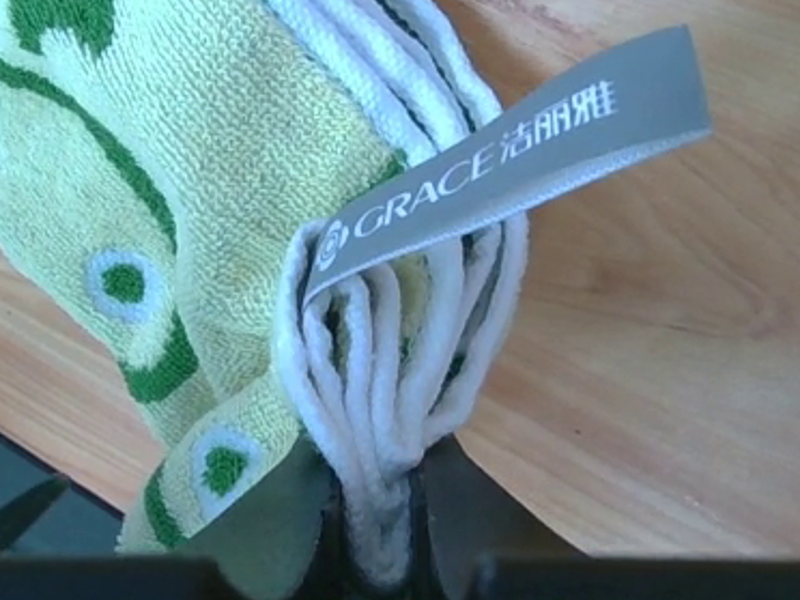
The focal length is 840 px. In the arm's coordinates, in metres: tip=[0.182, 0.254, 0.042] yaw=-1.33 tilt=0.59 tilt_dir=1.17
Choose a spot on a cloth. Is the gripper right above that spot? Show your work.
Cloth: pixel (100, 1)
Going straight down, the gripper lands at: (454, 331)
Offset right in the picture ≈ -0.059 m
Offset up in the picture ≈ 0.066 m
Picture right, in the arm's axes = (cos(yaw), sin(yaw)) = (cos(-1.33), sin(-1.33)) = (0.238, -0.971)
Picture up, in the arm's axes = (-sin(yaw), cos(yaw)) = (0.971, 0.238)
Move = offset right × picture right + offset up × picture up = -0.059 × (0.238, -0.971) + 0.066 × (0.971, 0.238) = (0.050, 0.073) m
Target = tip + move = (0.182, 0.254) + (0.050, 0.073) = (0.232, 0.327) m
Distance to move = √(0.050² + 0.073²) = 0.088 m
Lined up (within 0.02 m)? 0.088 ≥ 0.02, so no
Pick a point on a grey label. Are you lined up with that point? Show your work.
Grey label: pixel (629, 104)
Going straight down, the gripper lands at: (454, 331)
Offset right in the picture ≈ 0.039 m
Offset up in the picture ≈ 0.067 m
Picture right, in the arm's axes = (cos(yaw), sin(yaw)) = (cos(-1.33), sin(-1.33)) = (0.238, -0.971)
Picture up, in the arm's axes = (-sin(yaw), cos(yaw)) = (0.971, 0.238)
Move = offset right × picture right + offset up × picture up = 0.039 × (0.238, -0.971) + 0.067 × (0.971, 0.238) = (0.074, -0.022) m
Target = tip + move = (0.182, 0.254) + (0.074, -0.022) = (0.256, 0.232) m
Distance to move = √(0.074² + (-0.022)²) = 0.077 m
Lined up (within 0.02 m)? 0.077 ≥ 0.02, so no
